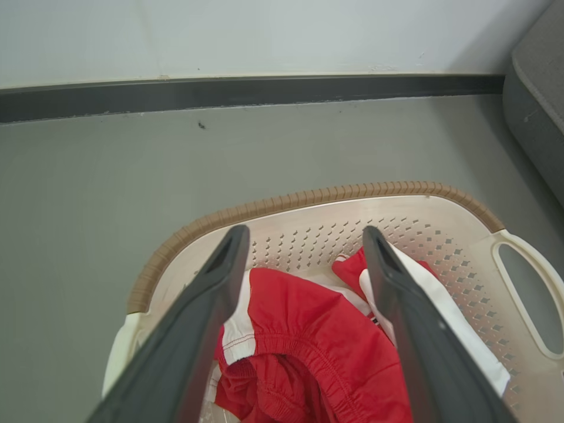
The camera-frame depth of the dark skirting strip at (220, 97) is seventeen inches.
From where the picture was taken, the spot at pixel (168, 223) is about fourteen inches away.
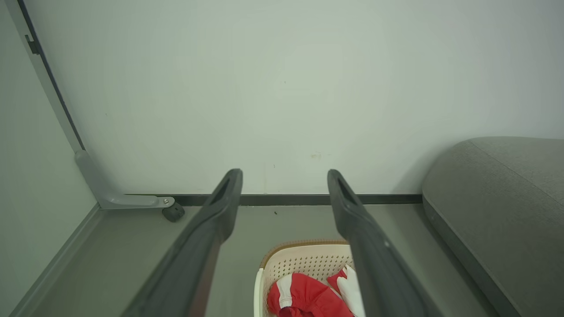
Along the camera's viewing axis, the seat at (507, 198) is eighteen inches out.
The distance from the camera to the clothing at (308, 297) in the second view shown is eighteen inches.
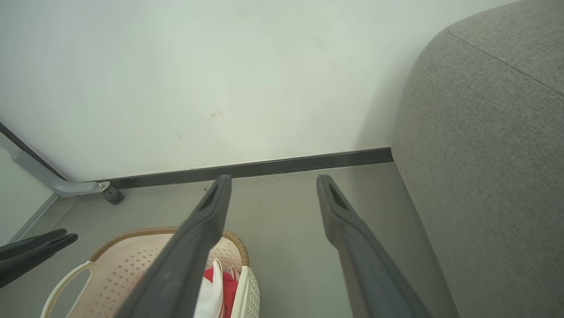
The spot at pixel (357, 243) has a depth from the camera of three inches.
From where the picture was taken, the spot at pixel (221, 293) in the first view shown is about three inches away.
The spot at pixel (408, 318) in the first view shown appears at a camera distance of three inches.
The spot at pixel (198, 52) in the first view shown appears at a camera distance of fourteen inches.
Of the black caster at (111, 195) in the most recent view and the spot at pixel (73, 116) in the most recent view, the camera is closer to the spot at pixel (73, 116) in the most recent view.
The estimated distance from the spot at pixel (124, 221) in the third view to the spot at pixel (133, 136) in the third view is ten inches.
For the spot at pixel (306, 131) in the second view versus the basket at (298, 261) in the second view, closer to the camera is the basket at (298, 261) in the second view.
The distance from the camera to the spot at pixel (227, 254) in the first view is four inches.
